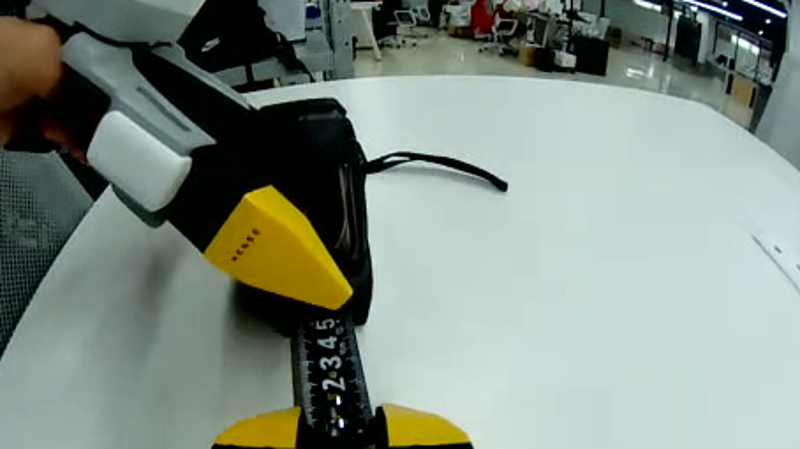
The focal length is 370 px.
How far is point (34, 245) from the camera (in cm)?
21.8
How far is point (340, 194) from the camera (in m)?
0.14
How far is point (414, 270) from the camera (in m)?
0.19
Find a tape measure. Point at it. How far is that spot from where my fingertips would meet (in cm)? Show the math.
Where the fingertips would meet: pixel (357, 403), depth ≈ 12.5 cm
Tape measure: pixel (330, 382), depth ≈ 12.2 cm
Forward = object depth − fingertip depth = 12.2 − 12.5 = -0.3 cm
Right of the fingertips ≈ -1.0 cm
Down from the fingertips ≈ -1.0 cm
Distance = √(forward² + right² + down²) = √((-0.3)² + (-1.0)² + (-1.0)²) = 1.4 cm
